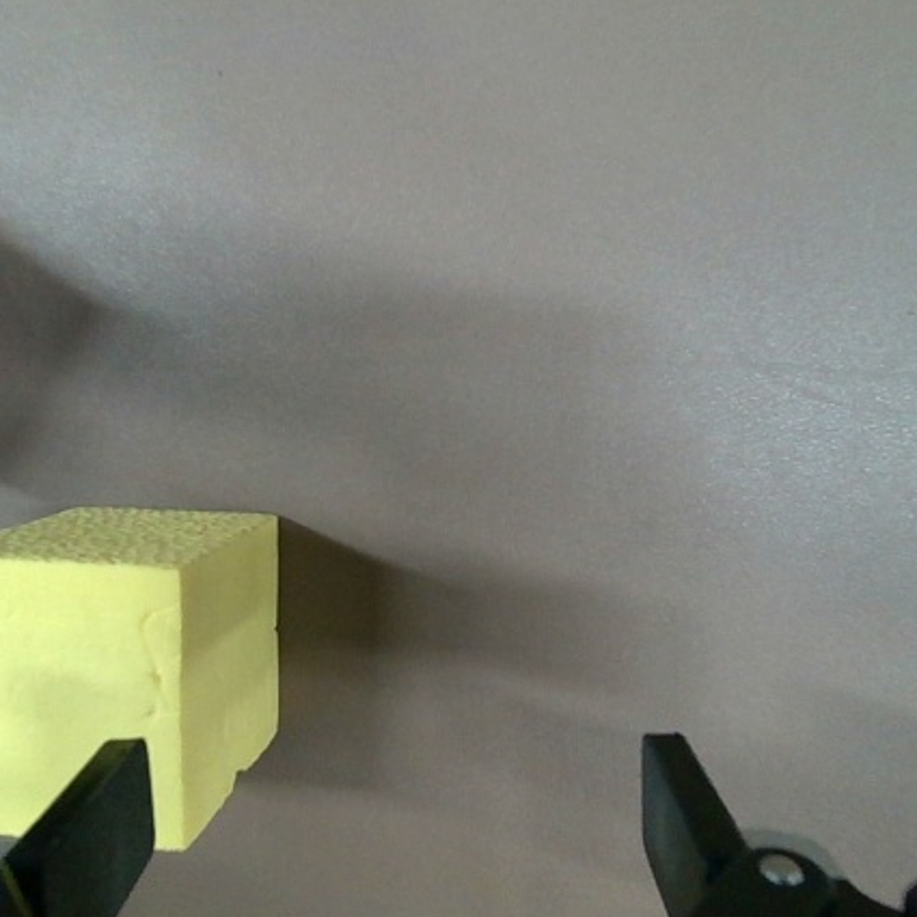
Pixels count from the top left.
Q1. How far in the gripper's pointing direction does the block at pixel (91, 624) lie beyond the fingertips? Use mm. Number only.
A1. 12

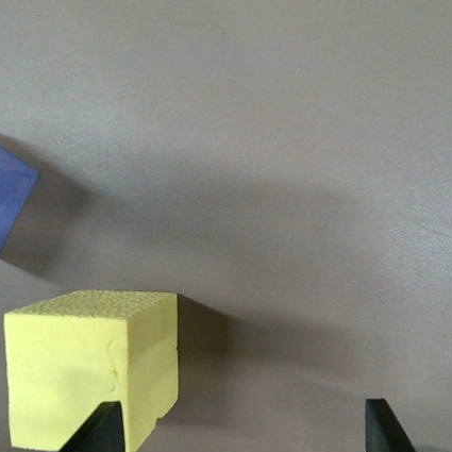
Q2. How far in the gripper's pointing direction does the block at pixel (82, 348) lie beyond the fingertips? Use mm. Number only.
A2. 14

